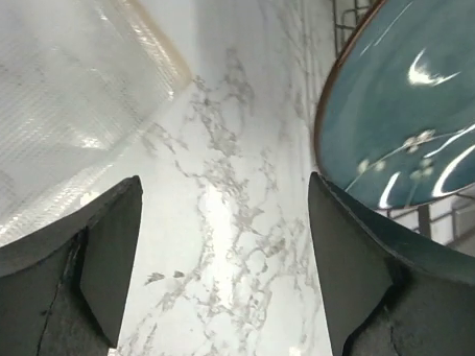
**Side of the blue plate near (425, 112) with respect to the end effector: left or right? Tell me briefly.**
Right, that's it.

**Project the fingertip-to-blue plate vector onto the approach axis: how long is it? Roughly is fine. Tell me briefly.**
9cm forward.

